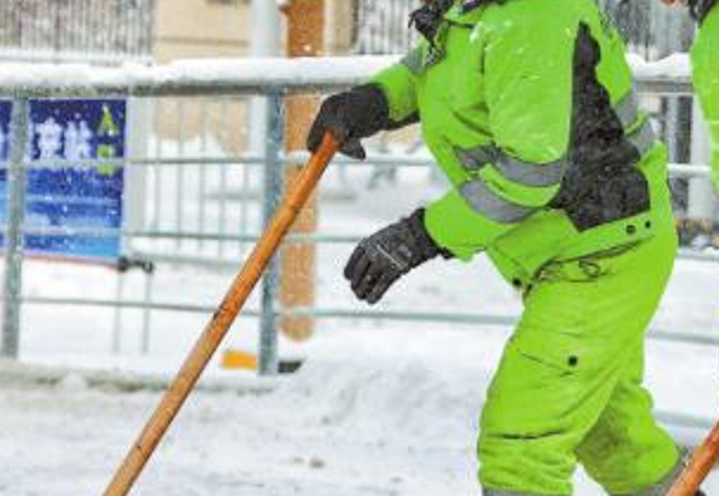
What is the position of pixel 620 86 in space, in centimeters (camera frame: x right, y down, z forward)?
(56, -35, 531)

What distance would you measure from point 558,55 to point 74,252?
5.96 meters

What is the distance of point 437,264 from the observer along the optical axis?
595 inches

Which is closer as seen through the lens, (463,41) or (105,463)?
(463,41)

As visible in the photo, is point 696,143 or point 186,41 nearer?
point 696,143

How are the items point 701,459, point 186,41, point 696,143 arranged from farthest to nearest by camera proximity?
point 186,41, point 696,143, point 701,459

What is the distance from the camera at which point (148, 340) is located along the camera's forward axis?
39.9 ft

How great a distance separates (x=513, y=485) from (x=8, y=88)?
19.3 feet

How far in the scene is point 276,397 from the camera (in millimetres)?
9538

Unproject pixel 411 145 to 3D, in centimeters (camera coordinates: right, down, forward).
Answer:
(46, -90, 2182)

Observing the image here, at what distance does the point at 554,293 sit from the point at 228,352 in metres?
5.41

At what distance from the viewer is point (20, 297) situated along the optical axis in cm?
1053

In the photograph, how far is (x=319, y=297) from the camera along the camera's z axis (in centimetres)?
1329

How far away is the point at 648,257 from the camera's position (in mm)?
5308

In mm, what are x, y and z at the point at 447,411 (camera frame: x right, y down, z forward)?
(324, 605, 9061)

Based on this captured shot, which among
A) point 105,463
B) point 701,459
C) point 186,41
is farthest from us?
point 186,41

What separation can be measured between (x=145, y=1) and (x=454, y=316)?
1799cm

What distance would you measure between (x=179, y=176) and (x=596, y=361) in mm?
6182

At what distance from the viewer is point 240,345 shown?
1120 centimetres

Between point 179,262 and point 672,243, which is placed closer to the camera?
point 672,243

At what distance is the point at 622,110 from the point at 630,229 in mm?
258

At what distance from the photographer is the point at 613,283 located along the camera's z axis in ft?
17.2

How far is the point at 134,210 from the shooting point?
12.1 meters
